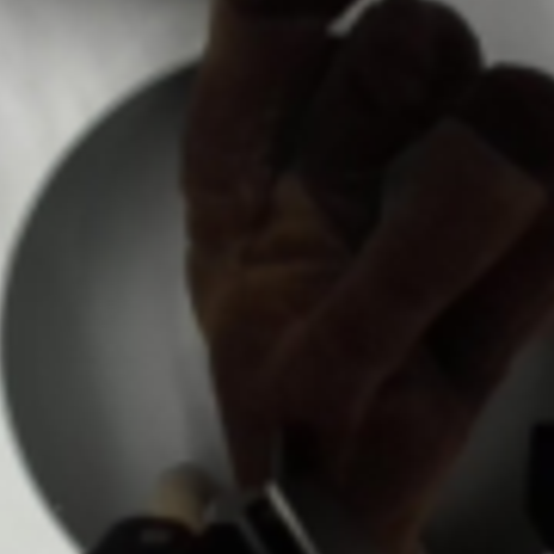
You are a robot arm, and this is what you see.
* **dist the grey bowl @ (95, 353) to the surface at (126, 58):** 98 mm
* **dist the surface at (113, 292) to the surface at (3, 532):** 119 mm
* **dist the surface at (101, 101) to the surface at (113, 372):** 91 mm
* **dist the surface at (520, 9) to the surface at (520, 390):** 120 mm
* **the surface at (126, 58) depth value:** 254 mm
* **depth offset the surface at (3, 532) relative to the surface at (113, 372):** 42 mm
* **the grey bowl @ (95, 353) z distance from camera:** 233 mm
* **camera-to-surface at (101, 101) distance:** 256 mm
